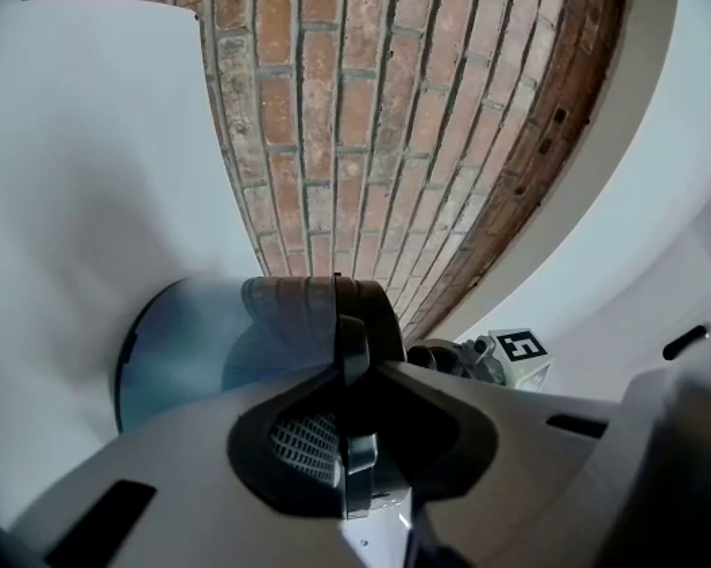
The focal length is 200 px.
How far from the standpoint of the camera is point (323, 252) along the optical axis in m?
0.485

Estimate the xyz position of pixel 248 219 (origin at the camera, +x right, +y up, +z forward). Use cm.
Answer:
(-21.9, 13.0, 37.7)

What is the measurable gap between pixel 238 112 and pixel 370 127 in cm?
20.4

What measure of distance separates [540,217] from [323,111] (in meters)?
0.523

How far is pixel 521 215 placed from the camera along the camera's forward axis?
0.433 meters

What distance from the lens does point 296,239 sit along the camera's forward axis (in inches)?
17.33

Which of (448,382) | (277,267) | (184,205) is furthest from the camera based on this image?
(277,267)

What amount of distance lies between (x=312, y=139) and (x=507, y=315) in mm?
770

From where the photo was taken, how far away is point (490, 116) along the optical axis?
0.244 metres

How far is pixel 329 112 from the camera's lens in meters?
0.239

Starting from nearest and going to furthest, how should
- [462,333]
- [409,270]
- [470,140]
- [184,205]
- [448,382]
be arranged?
1. [448,382]
2. [184,205]
3. [470,140]
4. [409,270]
5. [462,333]

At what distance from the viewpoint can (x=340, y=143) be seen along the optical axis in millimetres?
280

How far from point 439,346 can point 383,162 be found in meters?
0.306

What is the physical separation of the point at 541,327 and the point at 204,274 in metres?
1.335

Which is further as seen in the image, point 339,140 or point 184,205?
point 339,140

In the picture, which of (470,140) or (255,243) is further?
(255,243)

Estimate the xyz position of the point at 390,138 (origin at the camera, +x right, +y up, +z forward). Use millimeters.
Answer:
(57, 234, 279)

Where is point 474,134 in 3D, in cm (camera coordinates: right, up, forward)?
(21.0, 25.8, 27.3)

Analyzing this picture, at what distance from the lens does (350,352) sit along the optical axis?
9.9 centimetres

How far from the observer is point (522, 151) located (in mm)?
293

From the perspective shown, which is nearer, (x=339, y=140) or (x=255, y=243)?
(x=339, y=140)

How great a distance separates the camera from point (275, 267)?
511 mm

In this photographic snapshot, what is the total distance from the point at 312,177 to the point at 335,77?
6.47 inches
